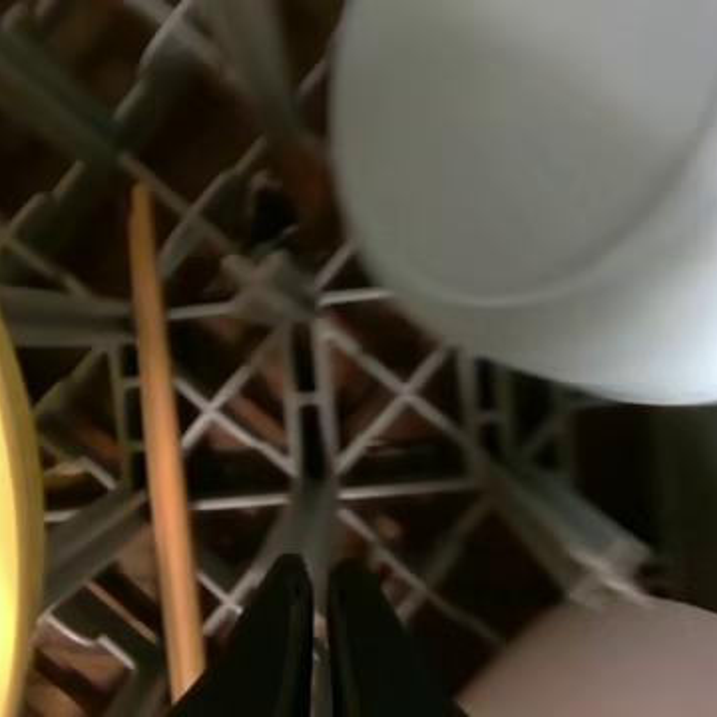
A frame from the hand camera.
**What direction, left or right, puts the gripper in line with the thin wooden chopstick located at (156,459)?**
With respect to the fingers, the thin wooden chopstick located at (156,459) is located on the left.

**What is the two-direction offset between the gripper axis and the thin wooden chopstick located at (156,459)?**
In the tool frame, pointing the fingers straight at the thin wooden chopstick located at (156,459) calls for a shift of 4.5 cm to the left and 3.4 cm down.

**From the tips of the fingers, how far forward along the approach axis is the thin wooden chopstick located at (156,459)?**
The gripper's remaining advance to be level with the thin wooden chopstick located at (156,459) is 8.2 cm.

